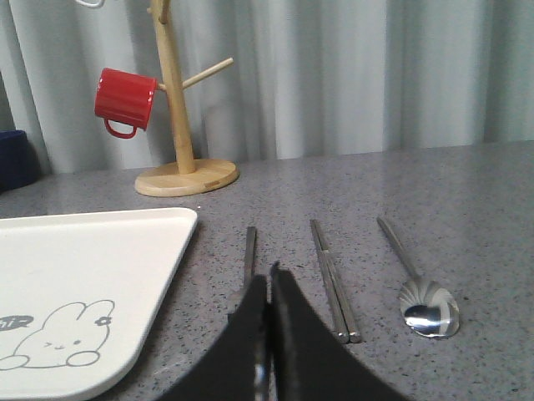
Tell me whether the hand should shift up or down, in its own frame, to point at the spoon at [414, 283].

down

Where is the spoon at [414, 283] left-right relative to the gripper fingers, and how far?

10.8cm to the right

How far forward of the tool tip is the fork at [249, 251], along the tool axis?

23.6cm

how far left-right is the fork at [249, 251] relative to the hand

1.8cm to the left

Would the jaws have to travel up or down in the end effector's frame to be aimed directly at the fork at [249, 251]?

down

